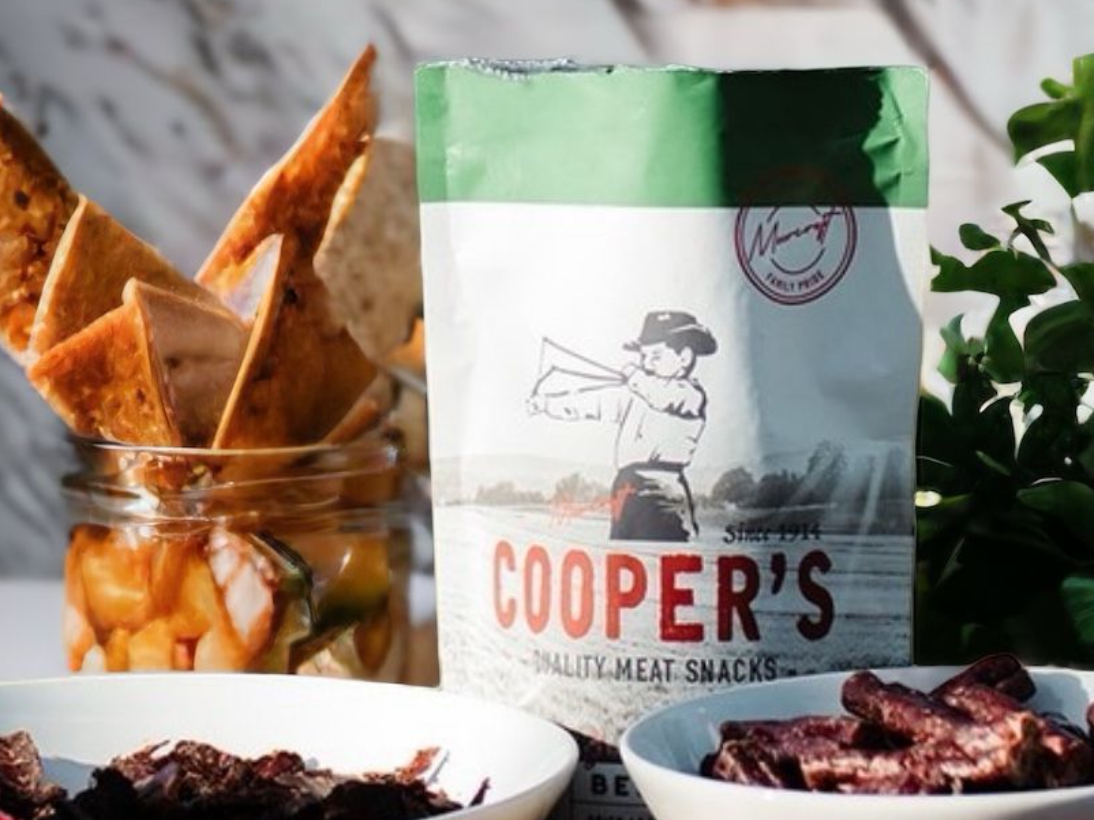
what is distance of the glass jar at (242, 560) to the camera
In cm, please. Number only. 113.5
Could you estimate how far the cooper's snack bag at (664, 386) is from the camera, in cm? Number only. 101.2
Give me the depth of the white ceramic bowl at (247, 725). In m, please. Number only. 1.051
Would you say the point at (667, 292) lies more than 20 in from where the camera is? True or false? true
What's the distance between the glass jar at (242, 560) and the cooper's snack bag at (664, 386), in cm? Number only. 17.2
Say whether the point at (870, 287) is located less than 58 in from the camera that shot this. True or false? true
